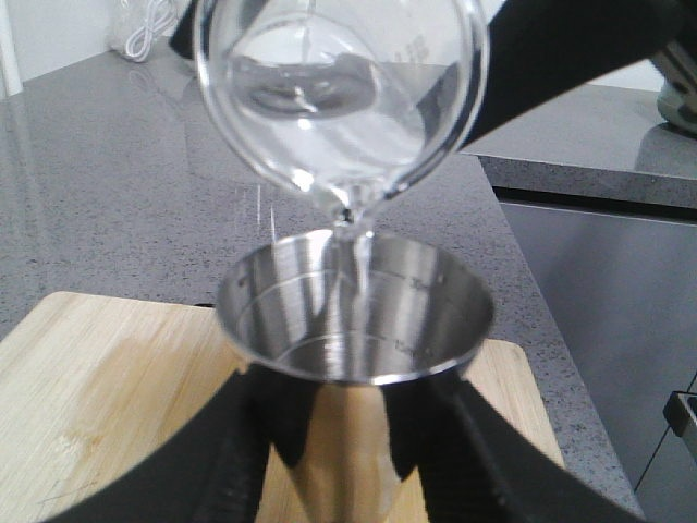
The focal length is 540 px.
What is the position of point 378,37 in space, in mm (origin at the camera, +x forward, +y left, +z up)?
(91, -5, 34)

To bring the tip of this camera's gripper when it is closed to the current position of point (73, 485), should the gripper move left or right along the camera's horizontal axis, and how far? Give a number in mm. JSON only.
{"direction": "left", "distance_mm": 107}

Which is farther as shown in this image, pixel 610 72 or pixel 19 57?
pixel 19 57

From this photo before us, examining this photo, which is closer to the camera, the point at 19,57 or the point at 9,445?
the point at 9,445

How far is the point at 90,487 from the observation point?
21.1 cm

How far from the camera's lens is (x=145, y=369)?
269 millimetres

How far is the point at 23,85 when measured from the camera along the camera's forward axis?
0.743 m

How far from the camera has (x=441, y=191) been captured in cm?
56.7

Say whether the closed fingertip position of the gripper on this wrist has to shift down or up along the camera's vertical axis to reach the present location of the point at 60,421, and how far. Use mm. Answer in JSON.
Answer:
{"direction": "down", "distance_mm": 46}

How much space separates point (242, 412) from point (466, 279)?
0.049 metres

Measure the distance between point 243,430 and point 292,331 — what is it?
0.034 metres

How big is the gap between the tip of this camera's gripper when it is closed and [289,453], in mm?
23

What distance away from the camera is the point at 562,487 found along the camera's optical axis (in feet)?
0.230

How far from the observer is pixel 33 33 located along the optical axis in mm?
762

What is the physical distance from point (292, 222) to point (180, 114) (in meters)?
0.331

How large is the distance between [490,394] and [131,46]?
0.905 m

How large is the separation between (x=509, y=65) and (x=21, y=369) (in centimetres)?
26.0

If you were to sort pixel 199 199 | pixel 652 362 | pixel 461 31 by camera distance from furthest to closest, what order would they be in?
pixel 652 362 > pixel 199 199 > pixel 461 31

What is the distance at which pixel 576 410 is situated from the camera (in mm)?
299

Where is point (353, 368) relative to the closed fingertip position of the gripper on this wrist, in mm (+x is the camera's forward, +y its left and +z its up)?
(6, -1, 4)

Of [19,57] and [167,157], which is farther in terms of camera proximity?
[19,57]

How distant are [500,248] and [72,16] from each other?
780mm

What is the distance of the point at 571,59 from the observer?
0.364ft

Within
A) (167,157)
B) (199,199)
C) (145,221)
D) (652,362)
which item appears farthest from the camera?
(652,362)

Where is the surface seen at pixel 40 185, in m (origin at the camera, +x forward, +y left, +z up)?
(0.477, 0.271, 0.047)

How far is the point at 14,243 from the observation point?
15.31 inches

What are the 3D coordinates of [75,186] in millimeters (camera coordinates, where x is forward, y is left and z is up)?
(482, 244, 47)
